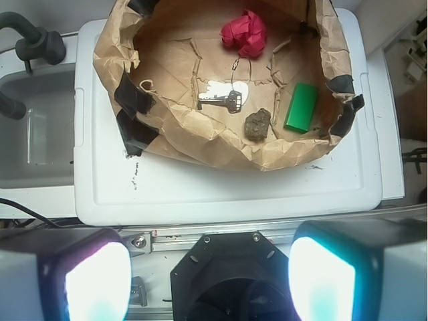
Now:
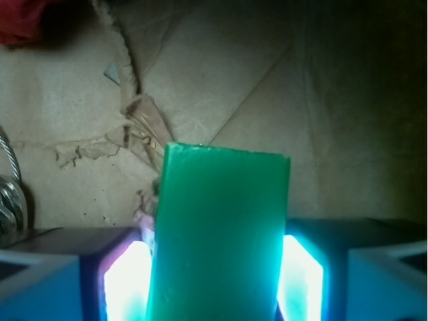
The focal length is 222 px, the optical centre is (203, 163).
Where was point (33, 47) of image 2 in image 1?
[250, 57]
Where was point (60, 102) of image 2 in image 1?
[256, 71]
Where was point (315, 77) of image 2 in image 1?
[313, 72]
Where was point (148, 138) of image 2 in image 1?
[276, 81]
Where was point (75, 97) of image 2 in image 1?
[260, 70]
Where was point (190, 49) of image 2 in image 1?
[286, 63]
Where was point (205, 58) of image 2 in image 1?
[289, 66]
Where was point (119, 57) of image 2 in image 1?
[271, 63]
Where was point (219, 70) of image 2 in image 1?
[292, 69]
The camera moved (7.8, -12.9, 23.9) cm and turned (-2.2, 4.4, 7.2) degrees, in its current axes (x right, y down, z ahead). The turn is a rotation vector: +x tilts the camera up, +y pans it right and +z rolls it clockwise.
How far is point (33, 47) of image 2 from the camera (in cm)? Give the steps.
In image 1: (250, 57)
Lens distortion: too large to triangulate
Depth by eye ≈ 6.6 cm
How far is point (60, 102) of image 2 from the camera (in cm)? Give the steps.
In image 1: (256, 71)
Lens distortion: too large to triangulate
Depth by eye ≈ 6.6 cm
